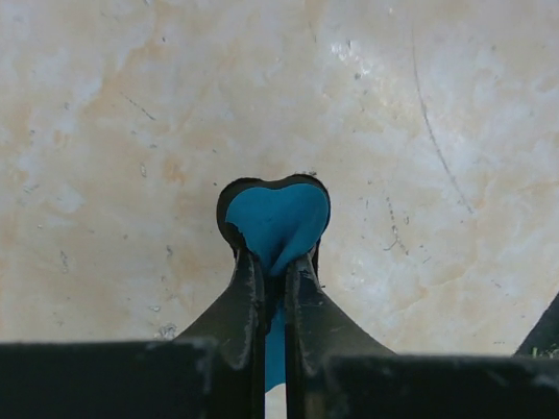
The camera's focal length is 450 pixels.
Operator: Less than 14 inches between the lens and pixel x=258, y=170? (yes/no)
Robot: Yes.
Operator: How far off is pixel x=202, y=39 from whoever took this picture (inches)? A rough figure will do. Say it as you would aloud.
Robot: Nine inches.
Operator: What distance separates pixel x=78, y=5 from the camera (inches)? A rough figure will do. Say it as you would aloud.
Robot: Nine inches.
